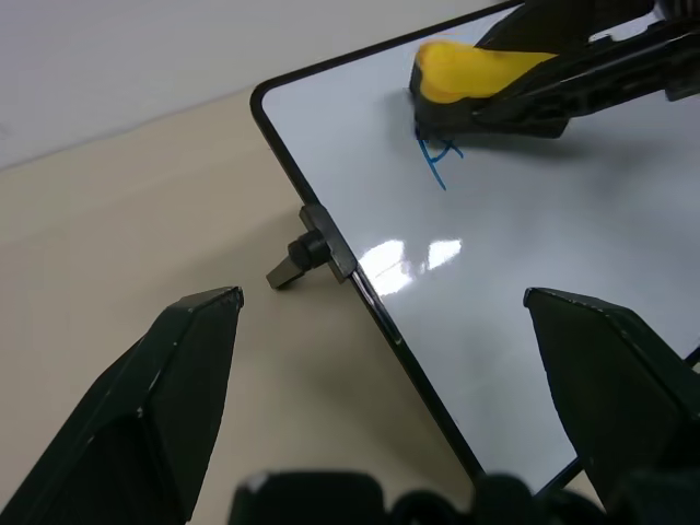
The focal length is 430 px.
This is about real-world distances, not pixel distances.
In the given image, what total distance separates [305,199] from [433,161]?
0.195 feet

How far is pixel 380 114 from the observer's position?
19.3cm

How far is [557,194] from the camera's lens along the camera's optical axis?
189mm

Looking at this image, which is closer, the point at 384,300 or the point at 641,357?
the point at 641,357

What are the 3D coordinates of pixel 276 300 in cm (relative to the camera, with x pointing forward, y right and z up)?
(26.8, -4.6, -2.2)

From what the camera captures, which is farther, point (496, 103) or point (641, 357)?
point (496, 103)

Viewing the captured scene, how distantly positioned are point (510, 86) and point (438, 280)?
0.255 ft

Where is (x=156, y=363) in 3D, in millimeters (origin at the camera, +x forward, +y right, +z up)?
(65, -29, -15)

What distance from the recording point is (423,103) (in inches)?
6.69

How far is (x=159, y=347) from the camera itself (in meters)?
0.07

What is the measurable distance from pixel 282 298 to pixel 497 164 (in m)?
0.15

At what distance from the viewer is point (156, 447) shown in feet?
0.20

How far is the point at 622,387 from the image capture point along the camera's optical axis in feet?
0.23

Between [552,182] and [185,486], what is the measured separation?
184 mm

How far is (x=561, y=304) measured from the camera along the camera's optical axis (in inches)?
3.58

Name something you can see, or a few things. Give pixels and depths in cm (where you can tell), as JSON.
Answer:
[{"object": "faint blue marker strokes", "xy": [432, 160], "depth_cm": 18.9}, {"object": "small black knob", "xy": [293, 266]}]

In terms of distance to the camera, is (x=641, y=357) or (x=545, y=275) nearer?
(x=641, y=357)

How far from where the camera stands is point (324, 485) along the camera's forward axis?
0.06m
